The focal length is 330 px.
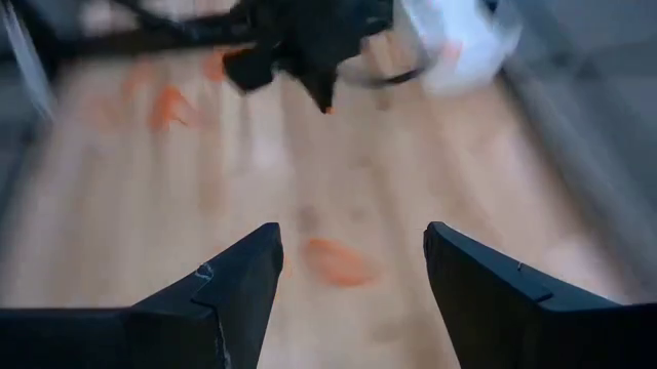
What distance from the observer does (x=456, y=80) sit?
513 mm

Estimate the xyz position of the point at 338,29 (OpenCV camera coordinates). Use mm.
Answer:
(10, -136, 291)

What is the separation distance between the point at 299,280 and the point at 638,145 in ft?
1.812

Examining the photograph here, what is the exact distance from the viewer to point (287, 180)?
0.459 meters

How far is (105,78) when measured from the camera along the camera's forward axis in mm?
565

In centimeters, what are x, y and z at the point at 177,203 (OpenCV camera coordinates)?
(-20.0, 2.6, 44.4)

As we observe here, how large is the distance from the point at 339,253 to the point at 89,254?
31.0 centimetres

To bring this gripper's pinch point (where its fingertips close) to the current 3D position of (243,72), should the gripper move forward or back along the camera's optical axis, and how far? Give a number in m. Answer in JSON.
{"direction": "forward", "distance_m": 0.205}

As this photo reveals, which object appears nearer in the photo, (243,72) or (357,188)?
(243,72)

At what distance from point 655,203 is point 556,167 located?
135 millimetres

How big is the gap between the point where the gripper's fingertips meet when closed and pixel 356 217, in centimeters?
32.3

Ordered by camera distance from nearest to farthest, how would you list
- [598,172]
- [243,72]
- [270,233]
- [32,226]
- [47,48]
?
[270,233], [243,72], [32,226], [598,172], [47,48]

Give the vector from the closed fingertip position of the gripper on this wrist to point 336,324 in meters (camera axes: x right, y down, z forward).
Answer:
(-0.001, 0.137, 0.258)

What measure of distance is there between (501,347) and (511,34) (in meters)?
0.558

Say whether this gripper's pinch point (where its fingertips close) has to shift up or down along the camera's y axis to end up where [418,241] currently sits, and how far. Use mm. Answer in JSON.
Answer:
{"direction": "down", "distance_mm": 53}

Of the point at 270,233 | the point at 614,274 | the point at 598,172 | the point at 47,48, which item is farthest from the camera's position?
the point at 47,48

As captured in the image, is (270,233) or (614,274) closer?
(270,233)

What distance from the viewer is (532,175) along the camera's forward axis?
456 millimetres

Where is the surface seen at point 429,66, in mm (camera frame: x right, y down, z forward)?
(151, -174, 490)

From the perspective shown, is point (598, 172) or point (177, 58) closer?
point (598, 172)

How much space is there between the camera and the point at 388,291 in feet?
1.257

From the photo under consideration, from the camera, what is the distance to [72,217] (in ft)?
1.428

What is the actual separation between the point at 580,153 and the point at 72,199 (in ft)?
2.357

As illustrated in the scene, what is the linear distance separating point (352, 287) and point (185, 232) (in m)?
0.221

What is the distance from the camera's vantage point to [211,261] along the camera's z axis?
75 mm

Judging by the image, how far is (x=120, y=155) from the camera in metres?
0.485

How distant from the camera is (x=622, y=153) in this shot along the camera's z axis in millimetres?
500
